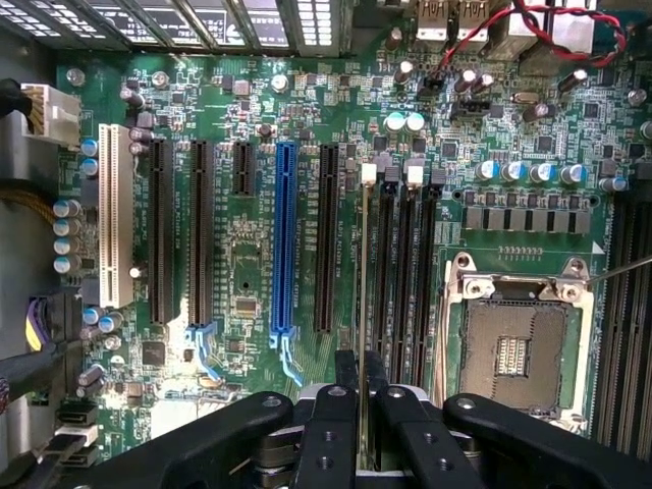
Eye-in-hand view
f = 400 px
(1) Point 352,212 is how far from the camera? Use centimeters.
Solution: 19.5
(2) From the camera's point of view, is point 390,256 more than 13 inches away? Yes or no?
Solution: no
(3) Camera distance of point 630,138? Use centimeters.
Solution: 18.9
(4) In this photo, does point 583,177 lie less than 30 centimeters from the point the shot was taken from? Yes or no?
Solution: yes
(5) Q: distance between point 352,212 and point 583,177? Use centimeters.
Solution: 10.8
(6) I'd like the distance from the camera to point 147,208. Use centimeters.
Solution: 19.6
